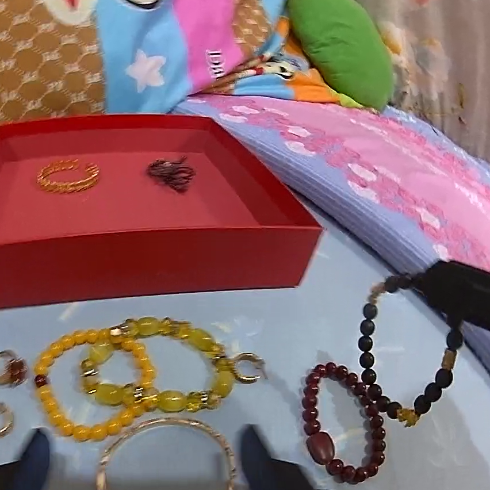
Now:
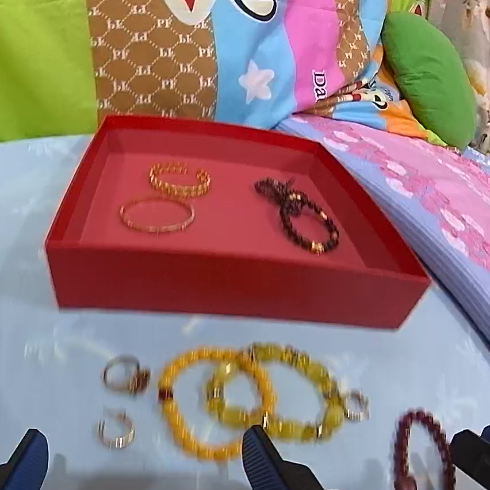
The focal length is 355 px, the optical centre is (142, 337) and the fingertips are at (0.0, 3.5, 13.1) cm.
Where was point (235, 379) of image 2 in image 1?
[111, 357]
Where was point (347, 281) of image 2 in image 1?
[234, 242]
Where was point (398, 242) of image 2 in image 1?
[286, 196]
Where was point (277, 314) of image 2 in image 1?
[162, 288]
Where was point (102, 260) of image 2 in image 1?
out of view
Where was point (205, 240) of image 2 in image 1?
[84, 225]
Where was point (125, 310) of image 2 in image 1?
[8, 307]
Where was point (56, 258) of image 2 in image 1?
out of view
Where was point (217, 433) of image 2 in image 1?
[95, 413]
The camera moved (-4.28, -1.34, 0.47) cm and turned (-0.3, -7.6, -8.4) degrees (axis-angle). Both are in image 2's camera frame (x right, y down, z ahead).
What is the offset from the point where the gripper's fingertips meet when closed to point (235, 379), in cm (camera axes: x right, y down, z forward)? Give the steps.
Match in image 1: (111, 357)
Lens distortion: small
Without the rotation = (111, 357) rotated by (0.3, 7.6, 8.4) degrees = (156, 354)
Shift in x = 156 − 235 = -79 px
Pixels from centre = 156 − 142 = 14 px
Depth = (focal length × move right − pixels from centre × move ahead) ÷ shift = (355 × (-4.28) − 14 × 0.47) ÷ (-79) = (-1519.4 − 6.58) ÷ (-79) = -1525.98 ÷ (-79) = 19.3 cm
Right of the camera ≈ 5.3 cm
Down from the camera ≈ 2.3 cm
From the fingertips = (right, down, depth) − fingertips = (5.3, 2.3, 19.3) − (0.0, 3.5, 13.1) = (5.3, -1.2, 6.2) cm
Between the fingers? no
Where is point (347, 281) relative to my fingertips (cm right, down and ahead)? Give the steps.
Match in image 1: (234, 242)
Lens distortion: too large to triangulate
Depth ≈ 18.0 cm
Right of the camera ≈ 12.0 cm
Down from the camera ≈ -3.3 cm
From the fingertips = (right, down, depth) − fingertips = (12.0, -3.3, 18.0) − (0.0, 3.5, 13.1) = (12.0, -6.8, 4.9) cm
Between the fingers? no
